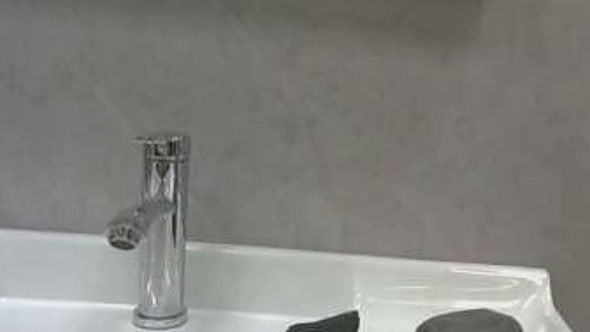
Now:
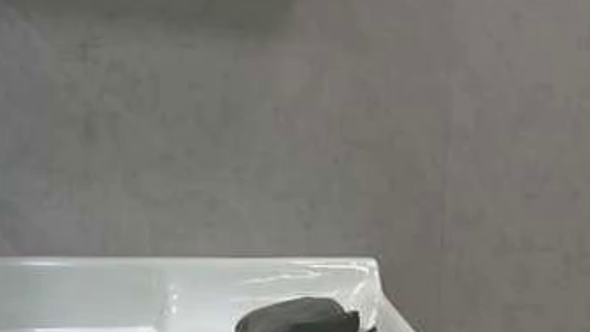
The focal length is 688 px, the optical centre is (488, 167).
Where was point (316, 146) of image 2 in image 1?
[496, 155]
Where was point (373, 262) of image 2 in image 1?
[544, 274]
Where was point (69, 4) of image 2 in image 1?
[280, 13]
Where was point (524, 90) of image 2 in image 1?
out of view
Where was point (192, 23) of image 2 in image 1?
[387, 32]
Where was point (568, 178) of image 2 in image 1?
out of view
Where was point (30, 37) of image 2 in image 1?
[246, 44]
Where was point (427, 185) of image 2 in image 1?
out of view
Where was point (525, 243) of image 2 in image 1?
out of view
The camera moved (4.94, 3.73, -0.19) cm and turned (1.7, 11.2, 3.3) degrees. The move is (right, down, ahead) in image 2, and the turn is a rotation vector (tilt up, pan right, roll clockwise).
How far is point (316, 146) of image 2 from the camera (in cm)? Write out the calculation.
Same point in image 1: (496, 155)
Lens distortion: small
Corrected for the turn = (496, 155) rotated by (-1.7, -11.2, -3.3) degrees = (360, 179)
Parallax in x = 360 - 316 = 44 px
Pixels from centre = 360 - 488 = -128 px
Depth = (focal length * move right - pixels from centre * move ahead) / parallax = (688 * 4.94 - (-128) * (-0.19)) / 44 = (3398.72 - 24.32) / 44 = 3374.4 / 44 = 76.7 cm
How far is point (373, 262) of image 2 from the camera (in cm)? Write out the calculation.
Same point in image 1: (544, 274)
Lens distortion: small
Corrected for the turn = (544, 274) rotated by (-1.7, -11.2, -3.3) degrees = (416, 296)
Parallax in x = 416 - 373 = 43 px
Pixels from centre = 416 - 488 = -72 px
Depth = (focal length * move right - pixels from centre * move ahead) / parallax = (688 * 4.94 - (-72) * (-0.19)) / 43 = (3398.72 - 13.68) / 43 = 3385.04 / 43 = 78.7 cm
